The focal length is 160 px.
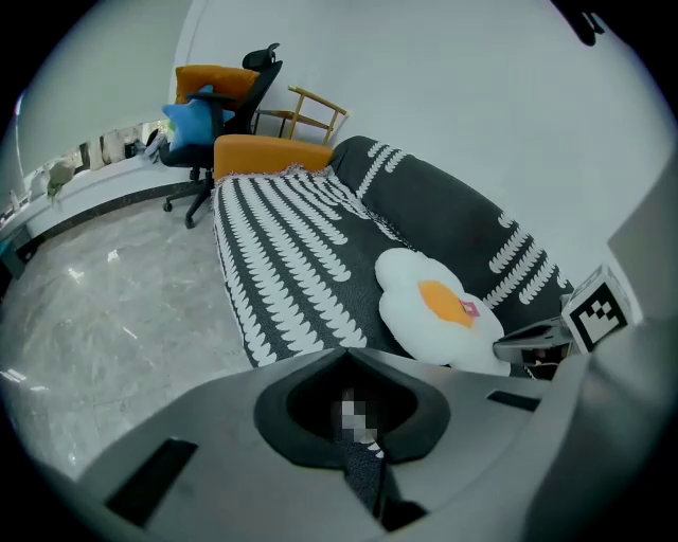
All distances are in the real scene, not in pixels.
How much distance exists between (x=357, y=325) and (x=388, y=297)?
68 mm

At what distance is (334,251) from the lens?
357 mm

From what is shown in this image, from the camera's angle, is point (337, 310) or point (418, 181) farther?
point (418, 181)

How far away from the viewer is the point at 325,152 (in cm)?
66.5

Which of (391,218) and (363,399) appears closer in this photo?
(363,399)

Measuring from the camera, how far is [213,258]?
65.6cm

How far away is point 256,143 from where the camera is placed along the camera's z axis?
472 millimetres

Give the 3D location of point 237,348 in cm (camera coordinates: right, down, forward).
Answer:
(-35.6, 26.7, 45.8)

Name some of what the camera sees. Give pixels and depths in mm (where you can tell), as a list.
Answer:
- blue cushion (191, 123)
- pillow (434, 308): 255 mm
- wooden chair (298, 119)
- black office chair (229, 95)

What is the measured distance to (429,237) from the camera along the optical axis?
50.3 centimetres

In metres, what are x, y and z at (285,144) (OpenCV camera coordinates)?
(-0.235, -0.523, 0.541)

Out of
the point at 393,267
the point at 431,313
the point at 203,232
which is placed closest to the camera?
the point at 431,313

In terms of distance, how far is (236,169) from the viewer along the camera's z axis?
1.628 feet

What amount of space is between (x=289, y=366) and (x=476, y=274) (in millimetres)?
548

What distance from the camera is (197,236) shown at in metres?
0.70

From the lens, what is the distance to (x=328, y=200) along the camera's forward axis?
1.867ft

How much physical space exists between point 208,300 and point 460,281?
920mm

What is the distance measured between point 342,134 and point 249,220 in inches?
33.24
